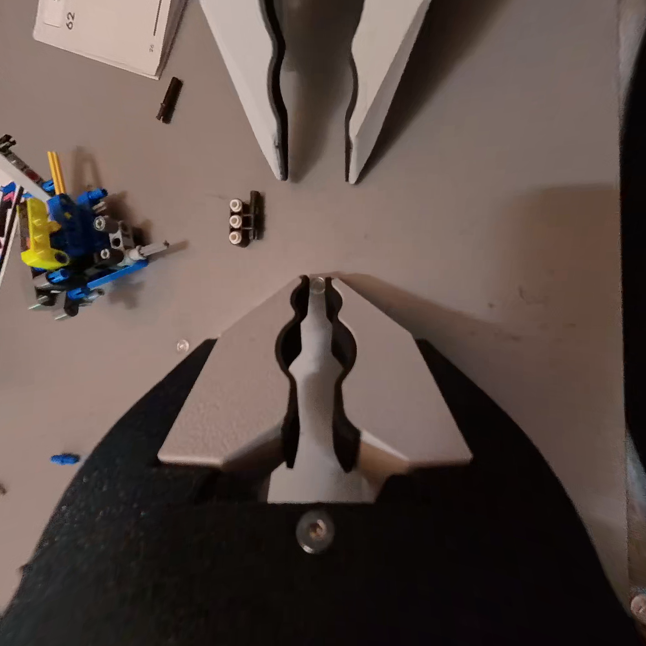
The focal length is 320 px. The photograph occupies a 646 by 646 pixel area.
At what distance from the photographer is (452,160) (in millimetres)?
138

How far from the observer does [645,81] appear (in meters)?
0.13

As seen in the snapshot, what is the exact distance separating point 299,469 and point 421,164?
0.16 m

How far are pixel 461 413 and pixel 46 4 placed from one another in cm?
31.9

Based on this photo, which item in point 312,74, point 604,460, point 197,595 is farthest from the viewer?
point 312,74

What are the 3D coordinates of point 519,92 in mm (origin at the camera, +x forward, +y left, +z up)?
(130, -82, 96)

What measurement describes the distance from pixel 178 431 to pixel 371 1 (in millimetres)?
137

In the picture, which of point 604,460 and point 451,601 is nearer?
point 451,601

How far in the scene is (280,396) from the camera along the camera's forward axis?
0.257 ft

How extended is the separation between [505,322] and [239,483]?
0.12 meters

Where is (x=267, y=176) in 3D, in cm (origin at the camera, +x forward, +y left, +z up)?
(16.0, 2.9, 7.5)

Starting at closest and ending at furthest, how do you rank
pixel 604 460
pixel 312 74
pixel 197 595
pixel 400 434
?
pixel 197 595 < pixel 400 434 < pixel 604 460 < pixel 312 74

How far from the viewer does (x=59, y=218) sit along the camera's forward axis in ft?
0.51

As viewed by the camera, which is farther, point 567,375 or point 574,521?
point 567,375

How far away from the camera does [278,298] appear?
0.381 ft

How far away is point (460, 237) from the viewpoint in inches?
5.45

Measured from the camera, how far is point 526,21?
12.8cm

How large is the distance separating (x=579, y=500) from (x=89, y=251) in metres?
0.25

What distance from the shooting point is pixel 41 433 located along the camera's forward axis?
20.2 centimetres

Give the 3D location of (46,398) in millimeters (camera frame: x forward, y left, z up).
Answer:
(200, 177, -48)

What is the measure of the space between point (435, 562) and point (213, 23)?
0.517ft

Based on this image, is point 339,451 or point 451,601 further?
point 339,451

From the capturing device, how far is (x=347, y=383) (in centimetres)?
8.1
